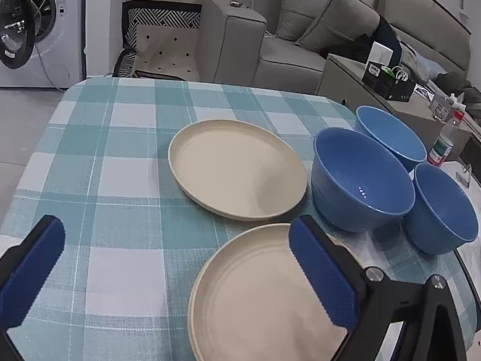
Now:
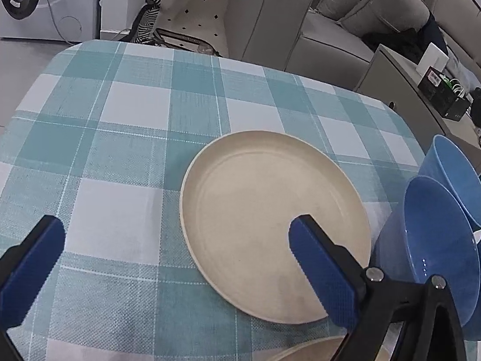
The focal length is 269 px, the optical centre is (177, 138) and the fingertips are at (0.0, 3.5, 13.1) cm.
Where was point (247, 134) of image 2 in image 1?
[208, 123]
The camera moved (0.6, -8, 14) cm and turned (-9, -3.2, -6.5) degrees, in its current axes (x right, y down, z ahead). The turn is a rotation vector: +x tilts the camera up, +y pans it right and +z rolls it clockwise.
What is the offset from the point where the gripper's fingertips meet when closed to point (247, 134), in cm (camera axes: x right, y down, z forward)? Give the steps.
In image 1: (208, 123)
Lens distortion: small
Corrected for the turn = (208, 123) rotated by (9, 3.2, 6.5) degrees = (228, 84)
Shift in y = 84 - 134 = -50 px
Pixels from centre = 84 - 138 = -54 px
Depth = (focal length * move down - pixels from centre * move ahead) / shift = (269 * (-8) - (-54) * 14) / (-50) = (-2152 - (-756)) / (-50) = -1396 / (-50) = 27.9 cm
Right of the camera ≈ 7.5 cm
Down from the camera ≈ -0.4 cm
From the fingertips = (right, down, depth) - fingertips = (7.5, -0.4, 27.9) - (0.0, 3.5, 13.1) = (7.5, -3.9, 14.8) cm
Would the fingertips close on that exact spot? no
